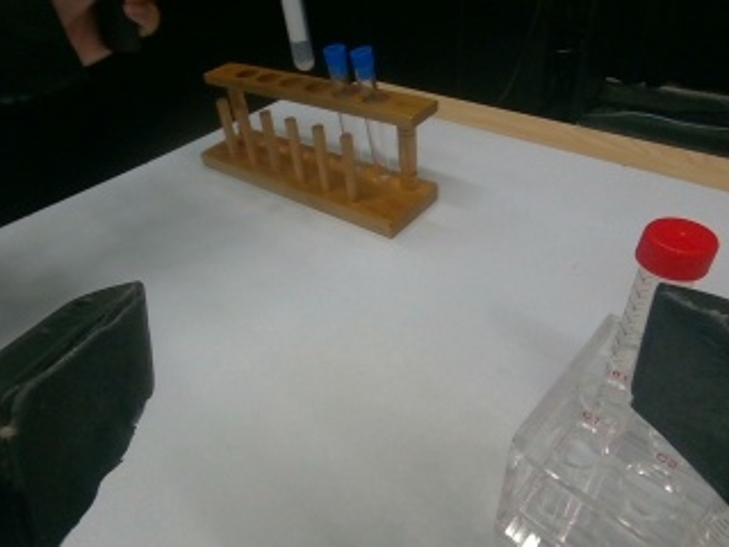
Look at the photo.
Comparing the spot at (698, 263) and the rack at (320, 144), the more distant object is the rack at (320, 144).
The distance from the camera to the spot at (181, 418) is 272 mm.
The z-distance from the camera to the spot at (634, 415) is 177 mm.
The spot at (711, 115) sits 1786 mm from the camera.
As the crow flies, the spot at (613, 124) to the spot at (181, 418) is 1913 mm.
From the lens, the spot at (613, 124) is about 1793 mm away.
